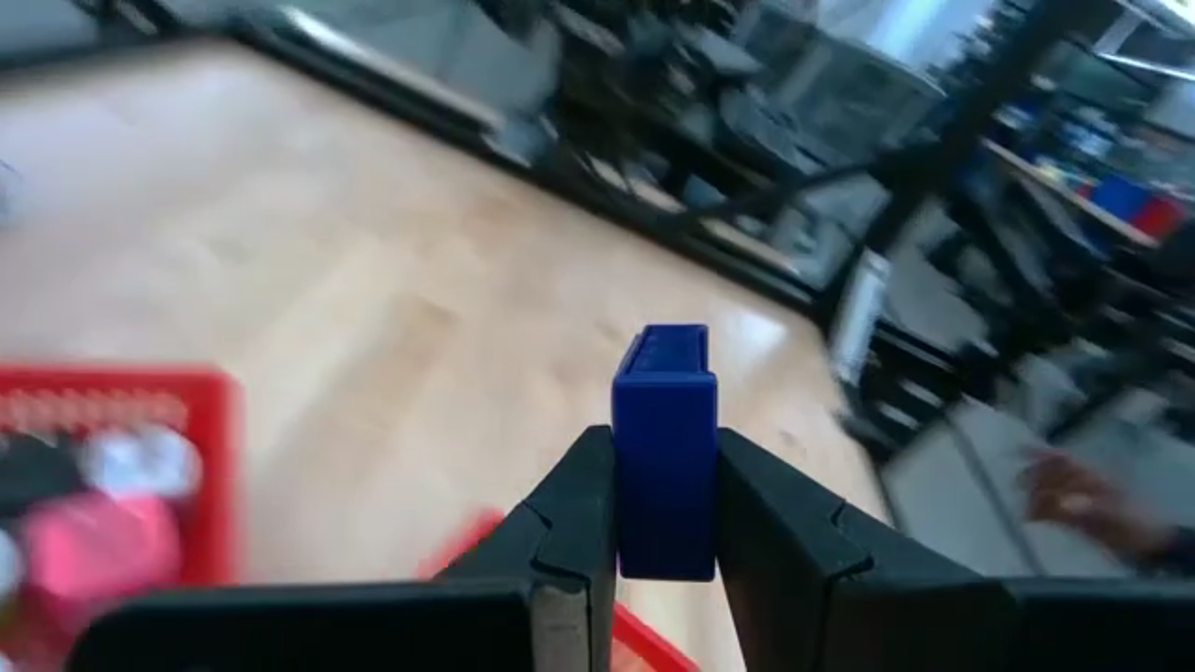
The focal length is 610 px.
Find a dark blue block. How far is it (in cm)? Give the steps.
Position in the image: (665, 383)
Edges: (617, 452), (716, 452)
Size in pixels = 716 - 617 = 99 px
Real size ~ 1.5 cm
Distance = focal length * real size / size in pixels = 610 * 1.5 / 99 = 9.2 cm
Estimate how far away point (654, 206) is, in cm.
72.4
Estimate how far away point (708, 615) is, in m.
0.337
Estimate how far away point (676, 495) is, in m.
0.094
